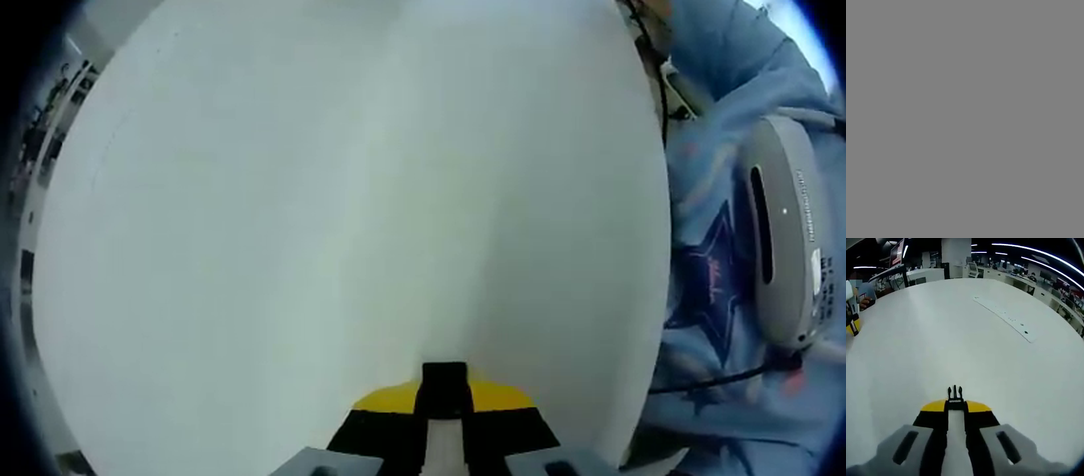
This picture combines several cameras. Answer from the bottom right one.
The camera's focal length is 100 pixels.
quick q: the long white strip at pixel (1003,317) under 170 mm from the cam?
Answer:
No.
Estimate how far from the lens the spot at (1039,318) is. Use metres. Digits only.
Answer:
0.309
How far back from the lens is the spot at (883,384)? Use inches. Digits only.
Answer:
4.9
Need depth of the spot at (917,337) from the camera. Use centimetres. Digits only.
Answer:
19.2
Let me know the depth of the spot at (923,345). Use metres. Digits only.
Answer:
0.180
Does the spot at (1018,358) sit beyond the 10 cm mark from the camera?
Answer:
Yes.
